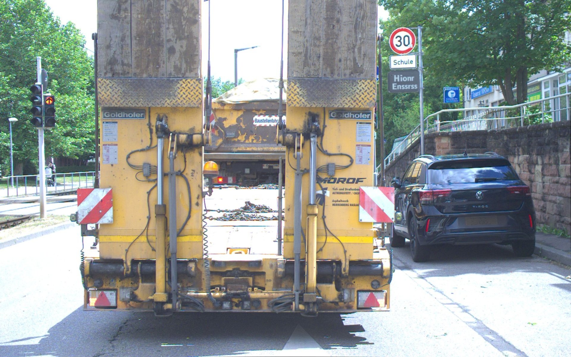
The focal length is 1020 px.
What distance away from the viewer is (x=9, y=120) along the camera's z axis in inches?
2559

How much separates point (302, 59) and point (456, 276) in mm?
5967

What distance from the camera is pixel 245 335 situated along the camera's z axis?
29.3ft

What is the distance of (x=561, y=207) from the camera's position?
1706cm

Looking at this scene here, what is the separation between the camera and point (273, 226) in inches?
403

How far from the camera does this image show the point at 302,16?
8114 millimetres

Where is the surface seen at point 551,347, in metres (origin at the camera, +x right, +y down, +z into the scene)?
(2.16, 1.38, 8.21)

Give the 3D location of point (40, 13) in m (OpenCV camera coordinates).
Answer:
(-15.51, -10.25, 65.00)

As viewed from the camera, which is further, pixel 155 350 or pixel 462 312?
pixel 462 312

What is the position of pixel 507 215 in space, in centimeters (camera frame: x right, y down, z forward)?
(316, 57, 1439)

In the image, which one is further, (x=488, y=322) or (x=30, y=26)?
(x=30, y=26)

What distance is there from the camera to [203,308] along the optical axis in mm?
8098

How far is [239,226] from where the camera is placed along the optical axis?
1025 centimetres

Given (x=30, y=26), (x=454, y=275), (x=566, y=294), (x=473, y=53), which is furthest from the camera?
(x=30, y=26)

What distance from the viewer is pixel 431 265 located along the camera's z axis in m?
14.7

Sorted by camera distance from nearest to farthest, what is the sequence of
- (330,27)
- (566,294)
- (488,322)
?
(330,27), (488,322), (566,294)

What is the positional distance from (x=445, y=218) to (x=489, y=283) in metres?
2.10

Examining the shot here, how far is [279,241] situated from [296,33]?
6.36 ft

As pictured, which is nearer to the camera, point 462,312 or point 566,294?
point 462,312

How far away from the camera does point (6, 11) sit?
64.6 meters

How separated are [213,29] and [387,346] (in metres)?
2.93

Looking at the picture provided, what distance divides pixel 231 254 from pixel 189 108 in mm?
1315

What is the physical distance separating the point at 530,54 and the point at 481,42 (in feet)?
3.90
